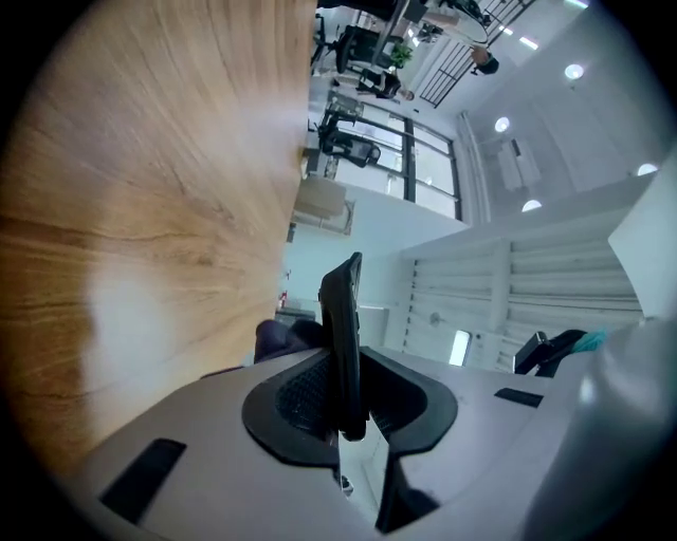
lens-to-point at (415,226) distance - 3.29 m
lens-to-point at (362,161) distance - 2.04 m
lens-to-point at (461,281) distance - 2.00 m
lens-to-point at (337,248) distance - 2.94 m
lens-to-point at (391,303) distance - 3.14 m
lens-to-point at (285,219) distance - 0.72 m
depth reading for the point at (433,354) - 2.24 m
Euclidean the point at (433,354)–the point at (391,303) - 1.24 m
